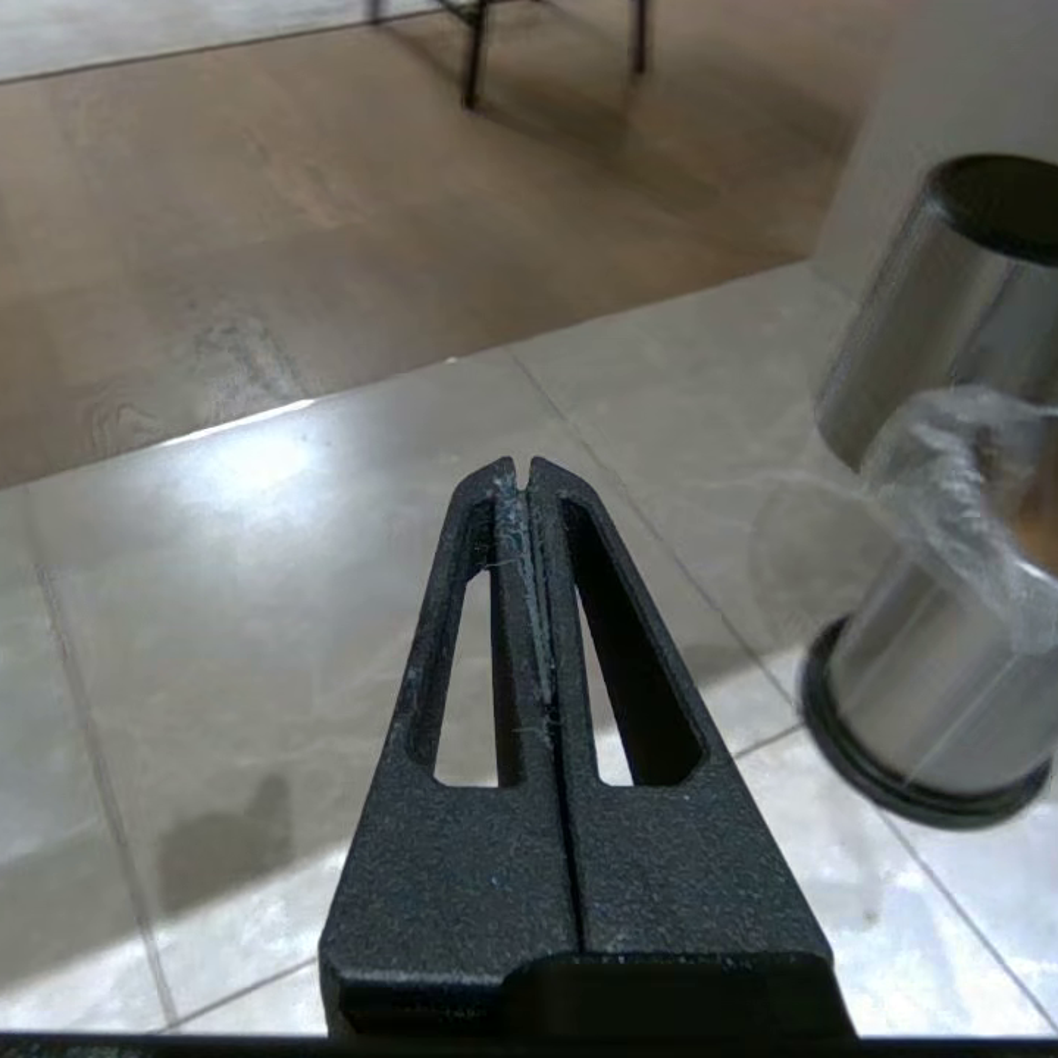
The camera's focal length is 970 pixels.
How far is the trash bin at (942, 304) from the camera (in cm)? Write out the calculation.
True span ≈ 20.5 cm
Opposite edges: (881, 266), (1053, 374)
Span in pixels = sqrt((1053 - 881)^2 + (374 - 266)^2) = 203 px
Depth = focal length * true span / span in pixels = 970 * 20.5 / 203 = 98.0 cm
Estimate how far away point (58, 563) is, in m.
1.005
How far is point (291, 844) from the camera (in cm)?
81.6
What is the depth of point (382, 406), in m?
1.188
